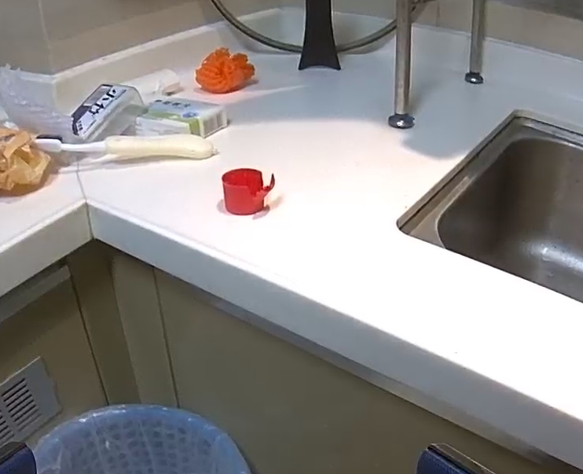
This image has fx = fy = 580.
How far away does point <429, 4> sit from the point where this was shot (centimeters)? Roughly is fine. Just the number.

85

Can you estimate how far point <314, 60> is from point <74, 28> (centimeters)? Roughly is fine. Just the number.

34

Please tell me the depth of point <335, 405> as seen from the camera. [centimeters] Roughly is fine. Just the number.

45

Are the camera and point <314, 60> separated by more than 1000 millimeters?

no

